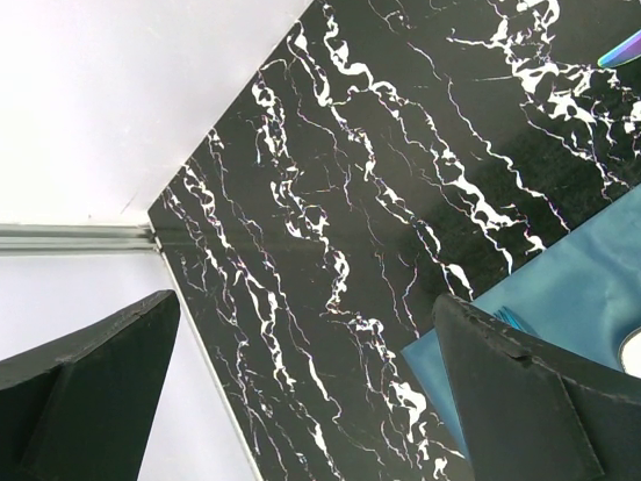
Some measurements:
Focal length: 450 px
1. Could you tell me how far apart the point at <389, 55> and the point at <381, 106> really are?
Around 5.0 cm.
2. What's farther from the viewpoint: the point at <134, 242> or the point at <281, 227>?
The point at <134, 242> is farther.
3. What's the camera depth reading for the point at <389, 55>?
It's roughly 45.0 cm from the lens.
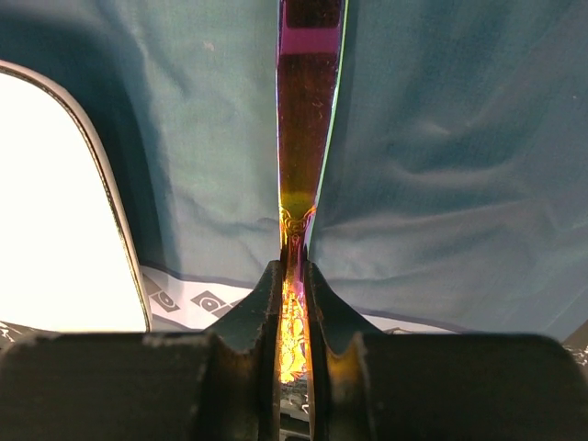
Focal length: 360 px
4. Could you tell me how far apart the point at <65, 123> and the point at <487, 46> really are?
Around 13.2 cm.
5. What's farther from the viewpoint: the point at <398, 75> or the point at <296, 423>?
The point at <296, 423> is farther.
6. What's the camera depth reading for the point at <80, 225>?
It's roughly 14.5 cm from the lens.
